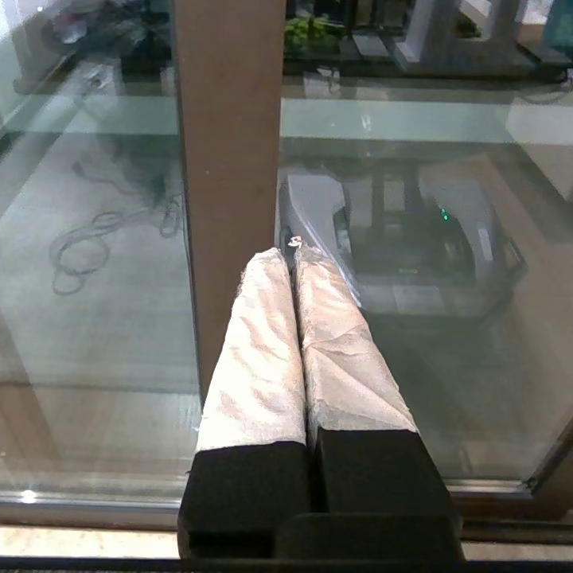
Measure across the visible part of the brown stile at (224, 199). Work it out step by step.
True size ≈ 8.3 cm
Edges: (185, 199), (274, 199)
Size in the image = 274 - 185 = 89 px
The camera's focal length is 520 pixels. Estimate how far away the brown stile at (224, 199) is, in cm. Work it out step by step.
Depth = focal length × true size / size in the image = 520 × 8.3 / 89 = 48.5 cm
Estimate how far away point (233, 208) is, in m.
0.49
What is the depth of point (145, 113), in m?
0.47
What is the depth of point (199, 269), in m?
0.55
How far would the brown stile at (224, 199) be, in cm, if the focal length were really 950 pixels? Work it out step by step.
Depth = focal length × true size / size in the image = 950 × 8.3 / 89 = 88.6 cm
